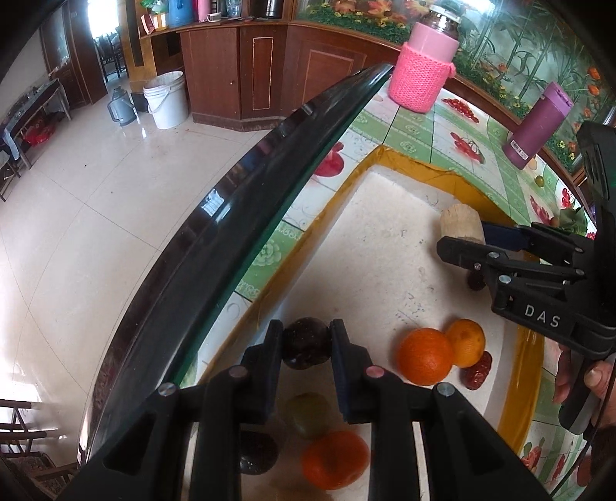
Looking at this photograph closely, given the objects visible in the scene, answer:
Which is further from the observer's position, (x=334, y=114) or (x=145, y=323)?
(x=334, y=114)

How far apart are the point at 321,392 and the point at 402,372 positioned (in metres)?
0.05

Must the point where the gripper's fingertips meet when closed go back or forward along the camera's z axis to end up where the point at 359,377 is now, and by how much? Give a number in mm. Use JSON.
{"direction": "back", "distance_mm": 58}

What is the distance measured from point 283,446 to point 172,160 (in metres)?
1.48

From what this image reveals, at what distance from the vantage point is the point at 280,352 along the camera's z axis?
10.0 centimetres

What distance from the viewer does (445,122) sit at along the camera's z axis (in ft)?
0.94

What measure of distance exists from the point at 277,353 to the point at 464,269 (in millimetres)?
167

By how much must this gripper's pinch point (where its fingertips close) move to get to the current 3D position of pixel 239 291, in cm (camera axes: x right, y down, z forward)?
(-3.9, -1.9, 0.7)

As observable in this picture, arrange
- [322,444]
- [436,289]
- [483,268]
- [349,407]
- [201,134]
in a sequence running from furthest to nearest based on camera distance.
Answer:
[201,134]
[436,289]
[483,268]
[322,444]
[349,407]

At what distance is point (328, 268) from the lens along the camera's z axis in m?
0.15

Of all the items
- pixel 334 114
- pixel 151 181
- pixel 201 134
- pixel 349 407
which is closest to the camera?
pixel 349 407

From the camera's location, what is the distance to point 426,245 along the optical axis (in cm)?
17.1

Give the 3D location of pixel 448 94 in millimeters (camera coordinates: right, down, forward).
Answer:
(315, -372, 343)

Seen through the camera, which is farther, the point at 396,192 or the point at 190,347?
the point at 396,192

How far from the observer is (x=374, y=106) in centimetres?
25.6

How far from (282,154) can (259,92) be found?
1.27 m

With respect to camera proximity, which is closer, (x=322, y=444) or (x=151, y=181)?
(x=322, y=444)

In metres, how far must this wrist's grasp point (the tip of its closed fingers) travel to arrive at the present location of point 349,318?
0.03

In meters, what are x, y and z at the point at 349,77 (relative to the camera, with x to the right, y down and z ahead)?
(0.080, -0.334, 0.317)

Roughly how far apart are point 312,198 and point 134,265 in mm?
1039

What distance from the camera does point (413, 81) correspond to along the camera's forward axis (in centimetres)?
23.1

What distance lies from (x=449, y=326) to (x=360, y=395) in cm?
11.7

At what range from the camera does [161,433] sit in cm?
4.3

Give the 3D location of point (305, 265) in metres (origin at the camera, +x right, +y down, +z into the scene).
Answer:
(0.000, 0.000, 0.147)

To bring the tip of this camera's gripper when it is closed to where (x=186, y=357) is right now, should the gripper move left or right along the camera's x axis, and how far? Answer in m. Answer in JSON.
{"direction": "left", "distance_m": 0.067}

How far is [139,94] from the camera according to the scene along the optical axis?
1.19m

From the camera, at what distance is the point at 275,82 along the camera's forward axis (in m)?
1.02
